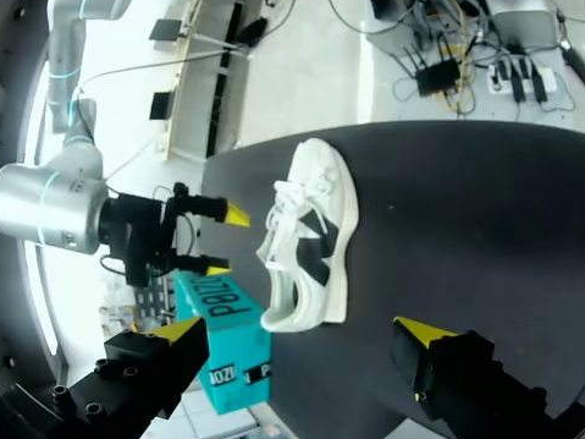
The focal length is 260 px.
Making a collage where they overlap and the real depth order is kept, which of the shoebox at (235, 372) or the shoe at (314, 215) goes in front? The shoe
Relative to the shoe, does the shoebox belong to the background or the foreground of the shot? The background
